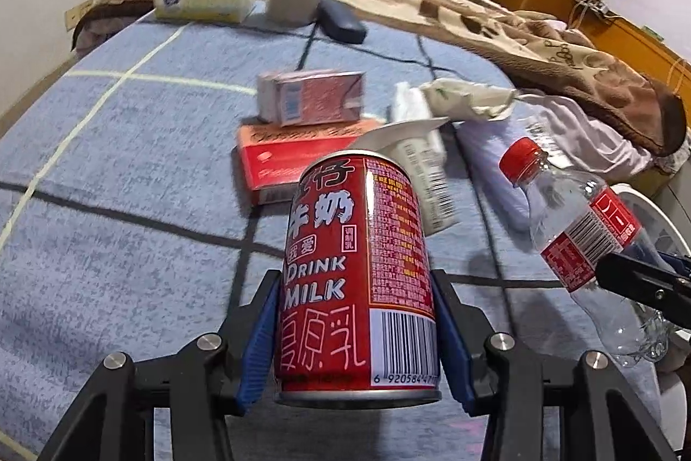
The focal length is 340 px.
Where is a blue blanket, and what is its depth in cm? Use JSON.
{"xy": [89, 189], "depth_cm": 16.6}
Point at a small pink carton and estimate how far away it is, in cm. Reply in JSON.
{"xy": [313, 98], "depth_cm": 23.0}
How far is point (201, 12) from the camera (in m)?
0.368
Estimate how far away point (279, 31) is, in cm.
39.4
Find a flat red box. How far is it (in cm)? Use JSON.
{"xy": [279, 158], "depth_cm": 20.9}
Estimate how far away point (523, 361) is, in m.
0.067
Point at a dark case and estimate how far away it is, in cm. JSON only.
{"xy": [341, 21], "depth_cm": 42.2}
